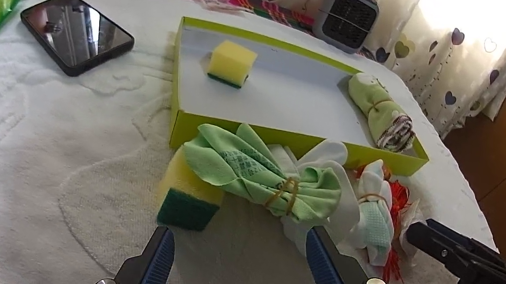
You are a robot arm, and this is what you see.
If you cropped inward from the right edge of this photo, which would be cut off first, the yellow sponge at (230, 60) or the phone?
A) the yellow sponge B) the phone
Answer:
A)
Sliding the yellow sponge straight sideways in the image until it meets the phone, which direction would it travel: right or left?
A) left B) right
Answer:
A)
